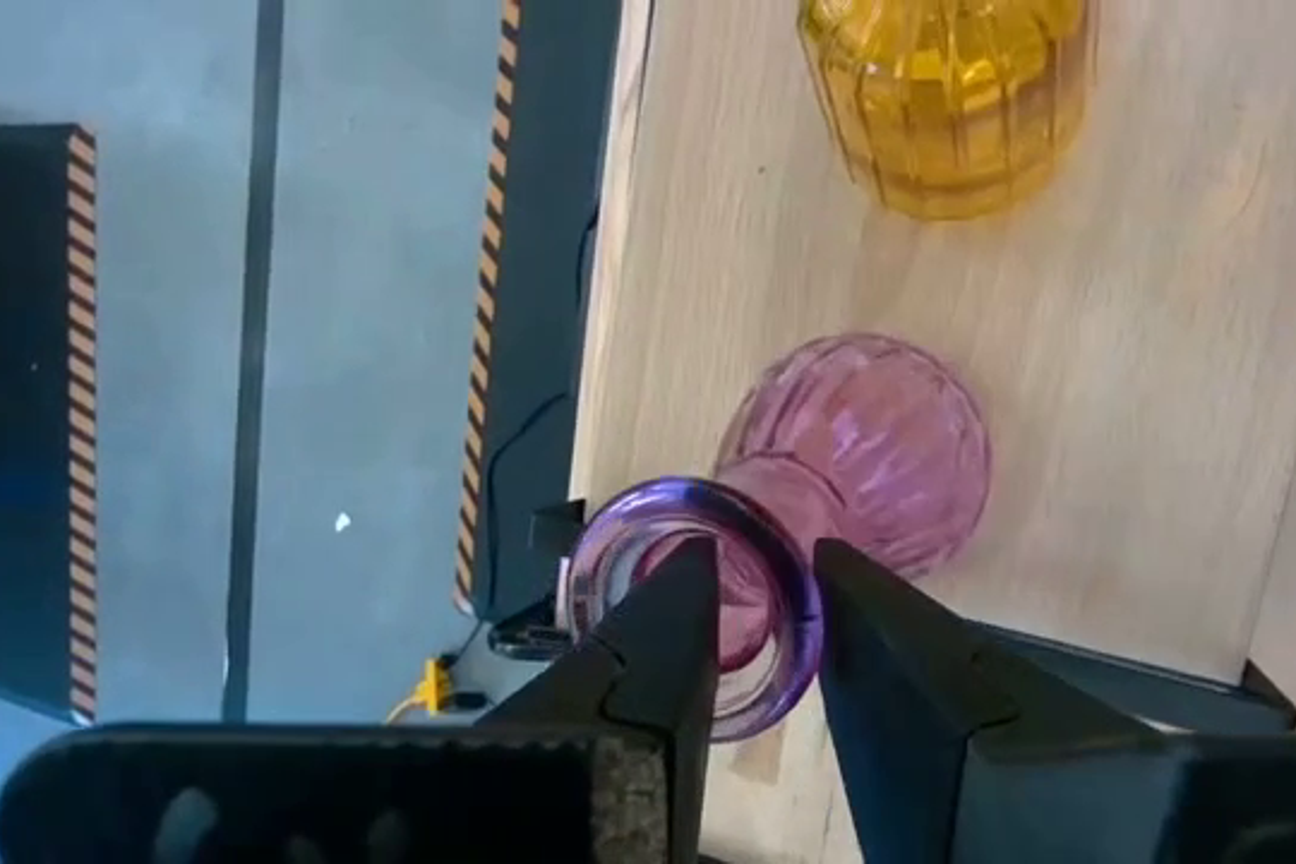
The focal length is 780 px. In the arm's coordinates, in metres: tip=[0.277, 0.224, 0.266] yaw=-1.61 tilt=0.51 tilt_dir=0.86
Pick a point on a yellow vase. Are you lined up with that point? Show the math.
Yellow vase: at (951, 75)
Where the gripper would land: (915, 487)
Error right in the image ~ 0.019 m
Error up in the image ~ 0.084 m
Image right, in the arm's axes = (cos(yaw), sin(yaw)) = (cos(-1.61), sin(-1.61)) = (-0.039, -0.999)
Image up, in the arm's axes = (-sin(yaw), cos(yaw)) = (0.999, -0.039)
Move = error right * image right + error up * image up = 0.019 * (-0.039, -0.999) + 0.084 * (0.999, -0.039) = (0.083, -0.022) m
New position = tip + move = (0.277, 0.224) + (0.083, -0.022) = (0.360, 0.202) m
Length of the move = sqrt(0.083**2 + (-0.022)**2) = 0.086 m
Lined up (within 0.02 m)? 0.086 >= 0.02, so no
